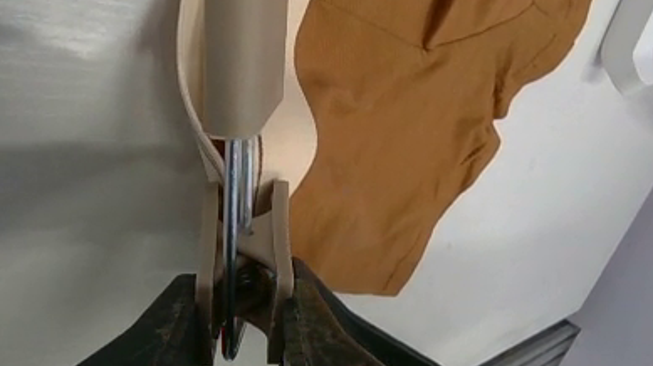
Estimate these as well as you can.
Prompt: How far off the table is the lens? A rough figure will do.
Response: The camera is 13 centimeters above the table.

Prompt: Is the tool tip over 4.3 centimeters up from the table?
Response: Yes.

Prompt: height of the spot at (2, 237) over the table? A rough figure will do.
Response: The spot at (2, 237) is 0 centimeters above the table.

